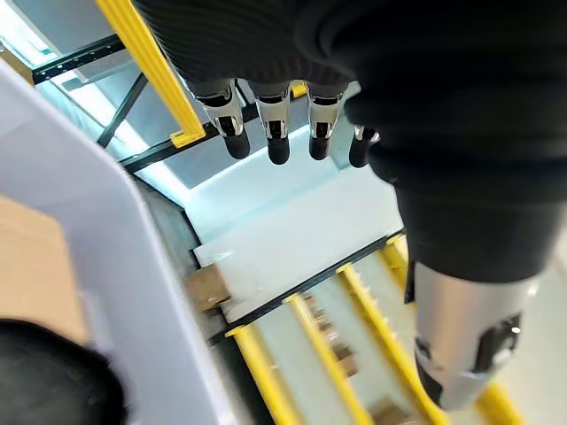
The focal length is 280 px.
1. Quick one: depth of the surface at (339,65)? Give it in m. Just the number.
0.061
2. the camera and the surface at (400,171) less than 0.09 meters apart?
Yes
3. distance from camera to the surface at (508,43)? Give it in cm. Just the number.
4.1
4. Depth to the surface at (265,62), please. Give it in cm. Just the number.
7.6
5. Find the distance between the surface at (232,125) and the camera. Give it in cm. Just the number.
16.4
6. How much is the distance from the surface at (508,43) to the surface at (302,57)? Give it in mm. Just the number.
46
